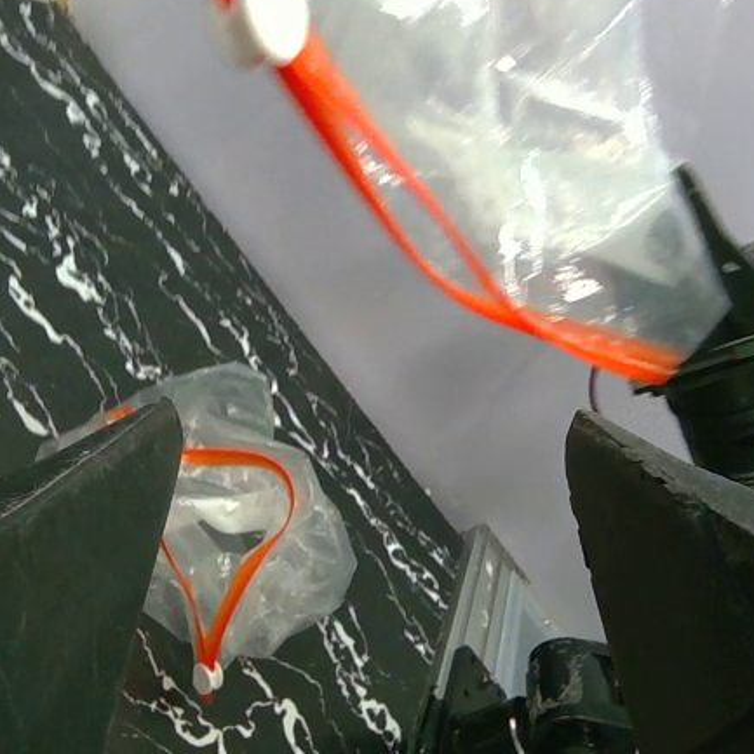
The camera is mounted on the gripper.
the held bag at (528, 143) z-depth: 8.5 in.
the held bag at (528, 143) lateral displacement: Right: 1.9 in.
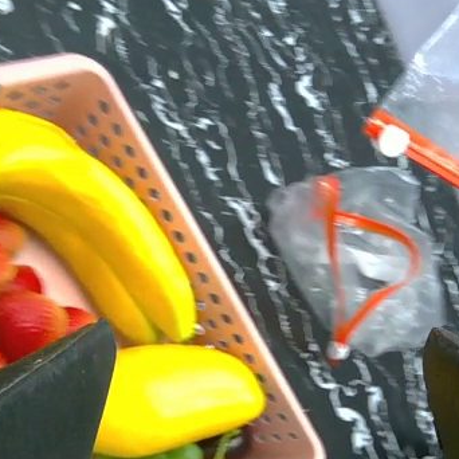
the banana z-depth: 11.6 in.
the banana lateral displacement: Left: 4.2 in.
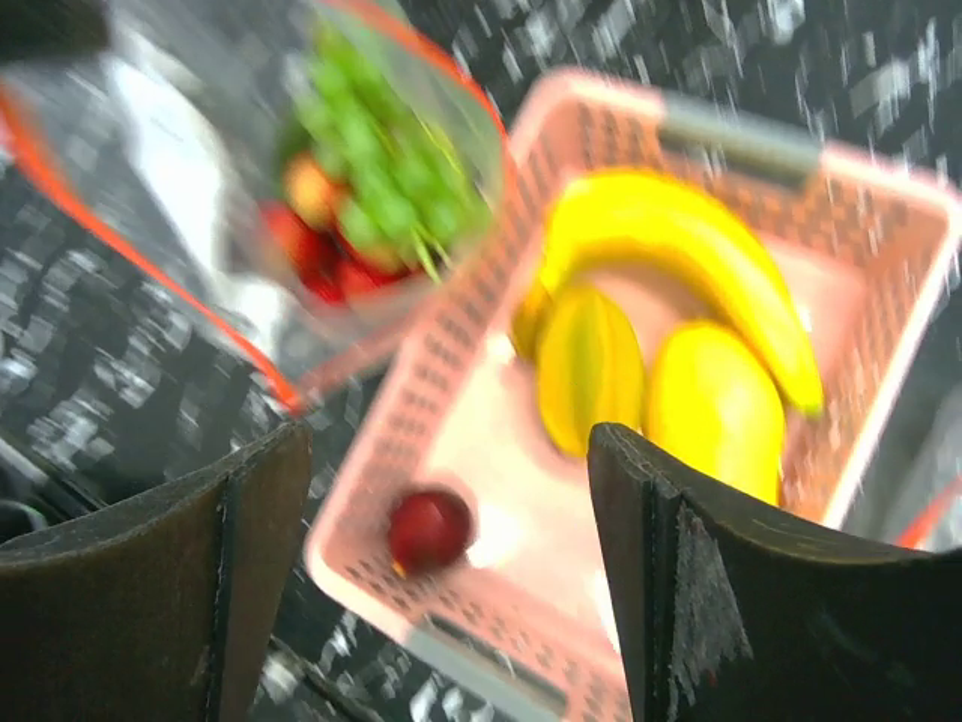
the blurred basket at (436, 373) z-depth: 13.2 in.
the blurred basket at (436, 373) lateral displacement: Left: 0.6 in.
